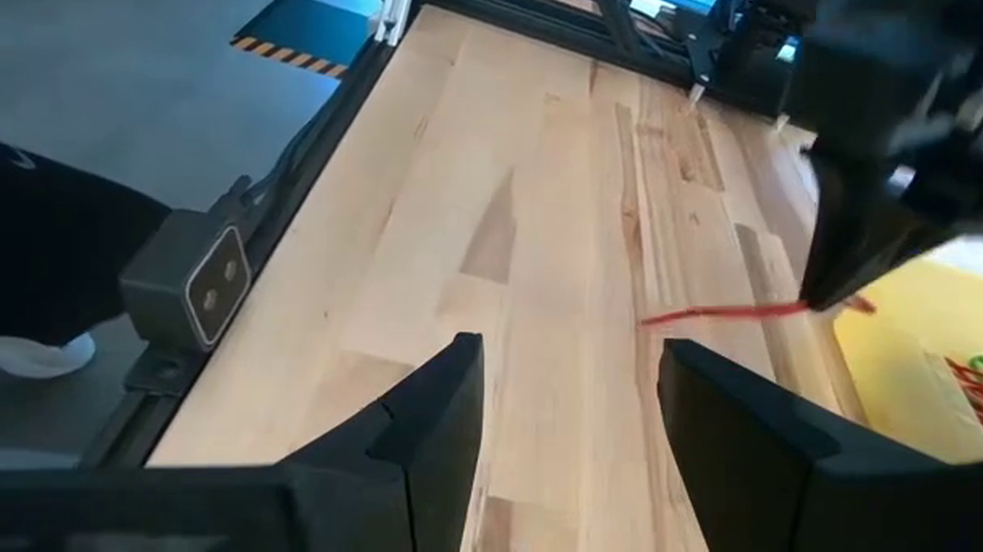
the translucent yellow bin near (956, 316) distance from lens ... 0.386 metres
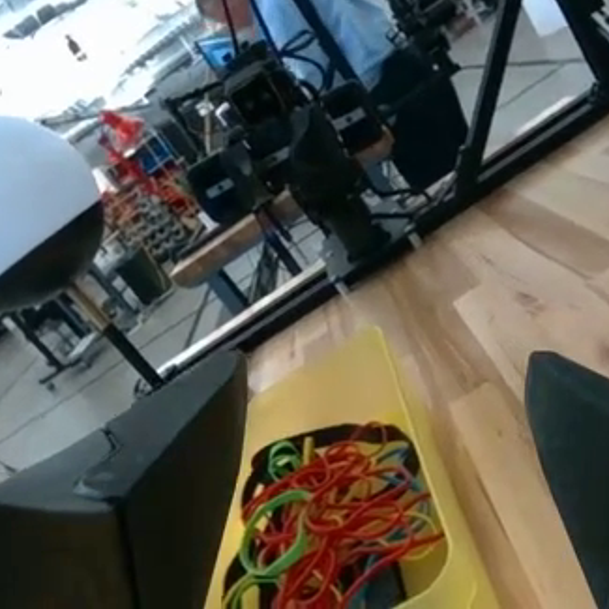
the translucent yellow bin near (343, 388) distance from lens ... 0.459 metres
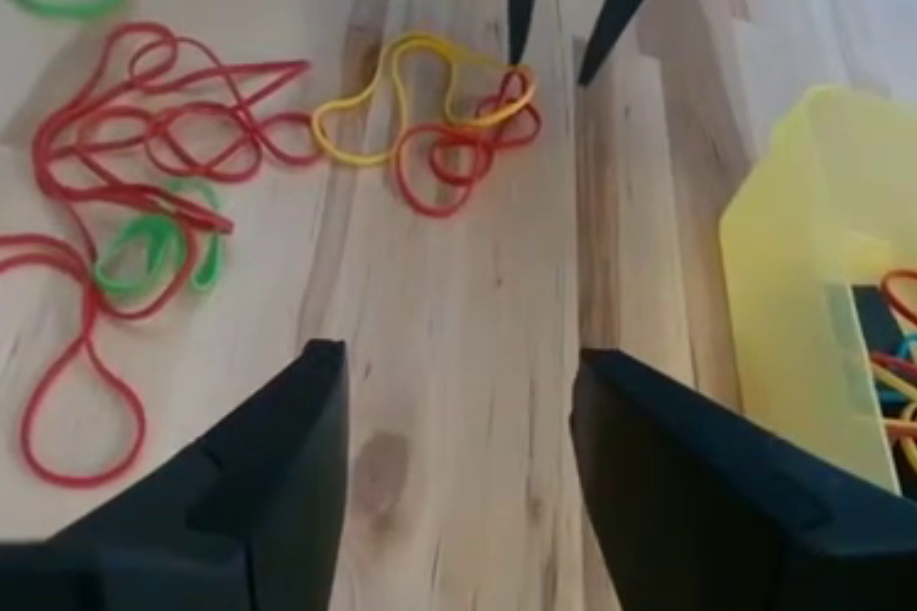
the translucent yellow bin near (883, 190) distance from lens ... 0.320 metres
